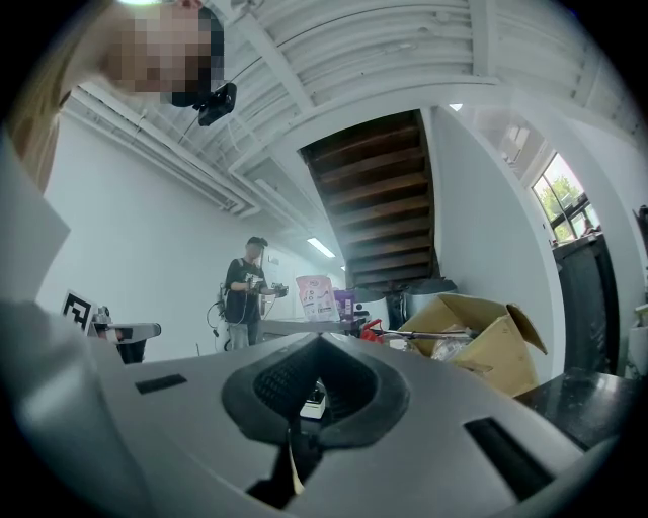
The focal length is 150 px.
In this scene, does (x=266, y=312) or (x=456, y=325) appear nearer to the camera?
(x=456, y=325)

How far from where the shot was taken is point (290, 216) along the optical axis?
7.950 ft

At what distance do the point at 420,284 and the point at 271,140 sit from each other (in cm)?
197.3

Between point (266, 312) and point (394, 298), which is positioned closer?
point (394, 298)

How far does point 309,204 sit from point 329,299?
81.85 inches

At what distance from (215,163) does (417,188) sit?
2.57 metres

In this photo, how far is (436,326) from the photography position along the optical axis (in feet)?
2.29

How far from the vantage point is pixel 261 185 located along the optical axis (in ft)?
5.75

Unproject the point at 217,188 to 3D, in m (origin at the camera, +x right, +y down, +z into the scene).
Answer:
(-1.328, -0.880, 1.644)

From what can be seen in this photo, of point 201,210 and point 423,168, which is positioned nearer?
point 423,168

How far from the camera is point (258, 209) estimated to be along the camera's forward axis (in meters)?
2.13

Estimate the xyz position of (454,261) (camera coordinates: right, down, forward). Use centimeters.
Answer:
(156.3, 4.9, 147.1)

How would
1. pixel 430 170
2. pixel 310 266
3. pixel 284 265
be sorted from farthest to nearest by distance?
pixel 310 266
pixel 284 265
pixel 430 170

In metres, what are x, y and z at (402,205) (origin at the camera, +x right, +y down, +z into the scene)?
(0.972, -0.617, 1.658)

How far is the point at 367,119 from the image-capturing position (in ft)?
3.48

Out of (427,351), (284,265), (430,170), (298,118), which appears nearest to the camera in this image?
(427,351)

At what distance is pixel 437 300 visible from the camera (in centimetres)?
74.3

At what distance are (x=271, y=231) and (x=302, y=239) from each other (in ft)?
2.21

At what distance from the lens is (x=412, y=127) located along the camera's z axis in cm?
109.5

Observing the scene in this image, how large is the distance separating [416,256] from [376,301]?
1272mm

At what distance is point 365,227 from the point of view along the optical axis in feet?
6.63

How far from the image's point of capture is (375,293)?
1.39 metres

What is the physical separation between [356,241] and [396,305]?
100.6 centimetres
